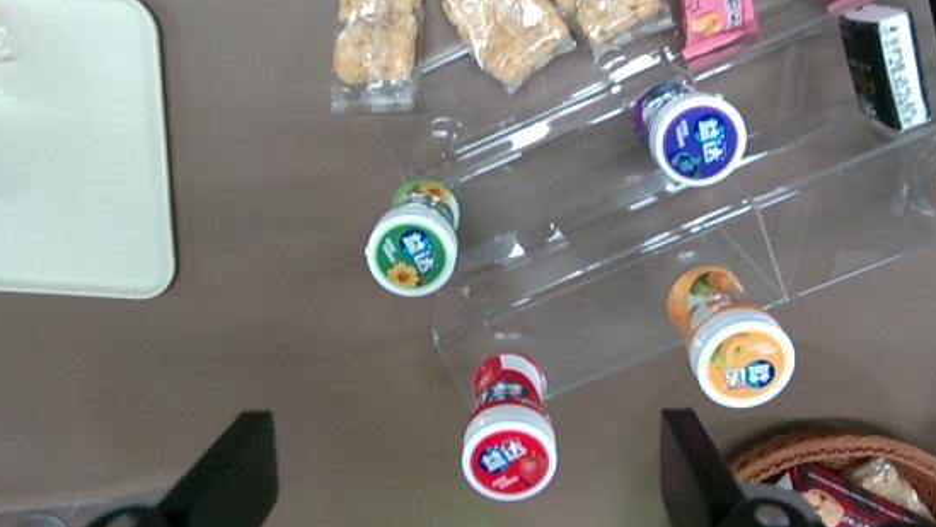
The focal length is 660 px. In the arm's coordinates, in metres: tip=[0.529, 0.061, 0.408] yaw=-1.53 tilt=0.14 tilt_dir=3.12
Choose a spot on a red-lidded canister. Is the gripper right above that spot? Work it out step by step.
Red-lidded canister: pixel (508, 437)
Where the gripper would land: (509, 124)
Error right in the picture ≈ 0.001 m
Error up in the picture ≈ -0.143 m
Picture right, in the arm's axes = (cos(yaw), sin(yaw)) = (cos(-1.53), sin(-1.53)) = (0.041, -0.999)
Picture up, in the arm's axes = (-sin(yaw), cos(yaw)) = (0.999, 0.041)
Move = error right · picture right + error up · picture up = 0.001 · (0.041, -0.999) + (-0.143) · (0.999, 0.041) = (-0.143, -0.007) m
Goal = tip + move = (0.529, 0.061) + (-0.143, -0.007) = (0.386, 0.054) m
Distance to move = √((-0.143)² + (-0.007)²) = 0.143 m
Lined up (within 0.02 m)? 0.143 ≥ 0.02, so no
